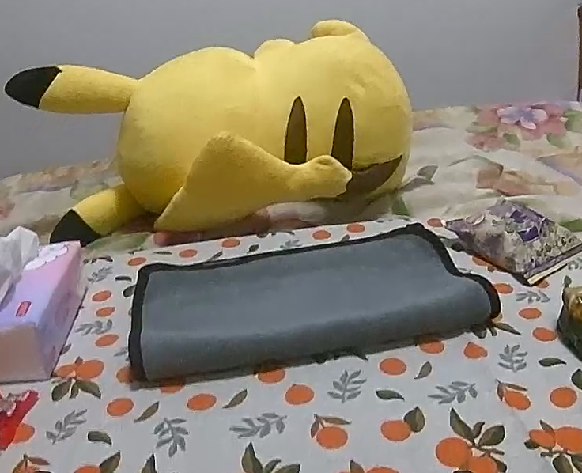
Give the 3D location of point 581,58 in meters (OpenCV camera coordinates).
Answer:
(1.033, -0.673, 1.867)

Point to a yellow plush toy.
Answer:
(251, 141)

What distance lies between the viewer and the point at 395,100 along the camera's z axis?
2.435 feet

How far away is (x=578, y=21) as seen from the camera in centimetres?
183.0

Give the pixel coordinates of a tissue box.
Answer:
(14, 315)

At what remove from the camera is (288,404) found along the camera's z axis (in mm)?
400

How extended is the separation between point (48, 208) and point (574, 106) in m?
1.03

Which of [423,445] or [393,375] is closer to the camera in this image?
[423,445]

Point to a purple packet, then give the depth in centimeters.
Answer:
(516, 240), 56.8 centimeters

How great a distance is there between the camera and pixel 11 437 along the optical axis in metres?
0.37

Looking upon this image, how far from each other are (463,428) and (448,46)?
1.69 meters

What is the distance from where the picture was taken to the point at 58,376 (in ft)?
1.45

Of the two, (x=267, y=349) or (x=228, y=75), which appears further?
(x=228, y=75)

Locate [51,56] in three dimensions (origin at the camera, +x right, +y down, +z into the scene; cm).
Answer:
(-70.9, -57.1, 163.0)

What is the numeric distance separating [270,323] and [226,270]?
133 millimetres

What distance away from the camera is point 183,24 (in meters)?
1.67

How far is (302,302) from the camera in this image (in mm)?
508

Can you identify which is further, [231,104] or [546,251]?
[231,104]

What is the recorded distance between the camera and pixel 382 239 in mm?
622

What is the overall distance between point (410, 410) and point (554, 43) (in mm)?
1881
